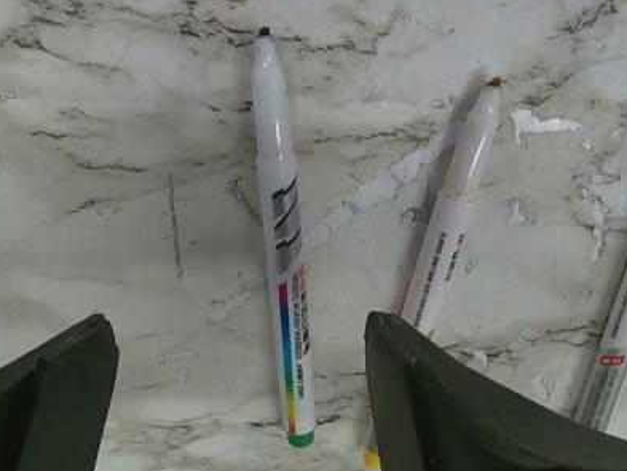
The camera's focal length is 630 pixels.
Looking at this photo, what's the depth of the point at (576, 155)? Approx. 172 millimeters
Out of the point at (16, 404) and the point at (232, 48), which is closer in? The point at (16, 404)
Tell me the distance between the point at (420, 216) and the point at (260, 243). Approx. 45 millimeters
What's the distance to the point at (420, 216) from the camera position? Approx. 176 millimeters
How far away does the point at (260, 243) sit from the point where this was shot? Approx. 174 millimeters
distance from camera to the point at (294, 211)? Approx. 161 millimeters
